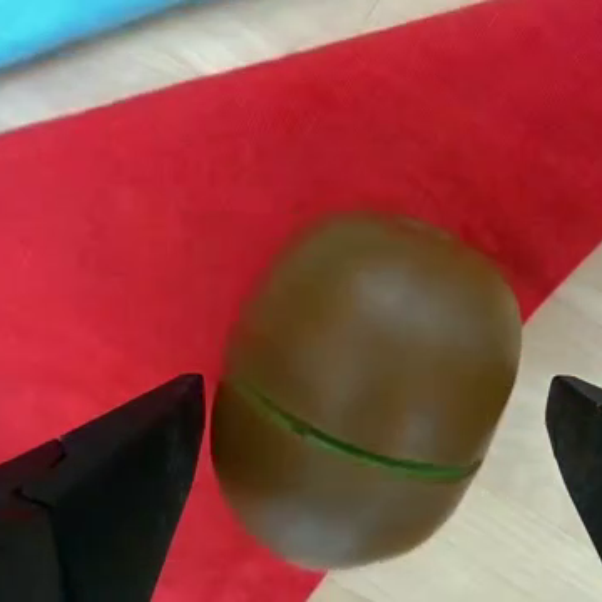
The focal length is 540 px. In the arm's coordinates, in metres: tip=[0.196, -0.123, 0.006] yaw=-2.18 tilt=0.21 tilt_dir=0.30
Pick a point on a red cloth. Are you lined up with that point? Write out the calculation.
Red cloth: pixel (42, 286)
Spot straight below the gripper: (381, 401)
Error right in the image ≈ -0.079 m
Error up in the image ≈ 0.021 m
Image right, in the arm's axes = (cos(yaw), sin(yaw)) = (cos(-2.18), sin(-2.18)) = (-0.572, -0.820)
Image up, in the arm's axes = (-sin(yaw), cos(yaw)) = (0.820, -0.572)
Move = error right · image right + error up · image up = -0.079 · (-0.572, -0.820) + 0.021 · (0.820, -0.572) = (0.062, 0.053) m
Target = tip + move = (0.196, -0.123) + (0.062, 0.053) = (0.258, -0.070) m
Length of the move = √(0.062² + 0.053²) = 0.082 m
Lined up (within 0.02 m)? 0.082 ≥ 0.02, so no
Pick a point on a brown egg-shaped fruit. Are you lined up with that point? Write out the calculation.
Brown egg-shaped fruit: pixel (367, 388)
Spot straight below the gripper: (381, 401)
Error right in the image ≈ 0.000 m
Error up in the image ≈ 0.012 m
Image right, in the arm's axes = (cos(yaw), sin(yaw)) = (cos(-2.18), sin(-2.18)) = (-0.572, -0.820)
Image up, in the arm's axes = (-sin(yaw), cos(yaw)) = (0.820, -0.572)
Move = error right · image right + error up · image up = 0.000 · (-0.572, -0.820) + 0.012 · (0.820, -0.572) = (0.010, -0.007) m
Target = tip + move = (0.196, -0.123) + (0.010, -0.007) = (0.206, -0.130) m
Length of the move = √(0.010² + (-0.007)²) = 0.012 m
Lined up (within 0.02 m)? 0.012 < 0.02, so yes
